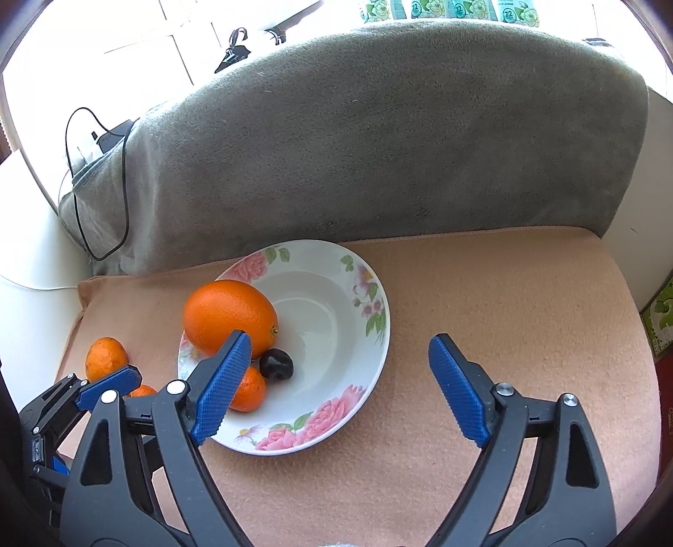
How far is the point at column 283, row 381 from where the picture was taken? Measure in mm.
About 174mm
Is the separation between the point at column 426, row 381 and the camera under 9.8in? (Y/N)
Y
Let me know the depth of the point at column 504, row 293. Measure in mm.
About 170mm
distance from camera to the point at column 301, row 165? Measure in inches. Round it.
About 7in
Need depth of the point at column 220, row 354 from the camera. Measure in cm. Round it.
About 9cm
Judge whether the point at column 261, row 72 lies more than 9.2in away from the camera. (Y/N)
N
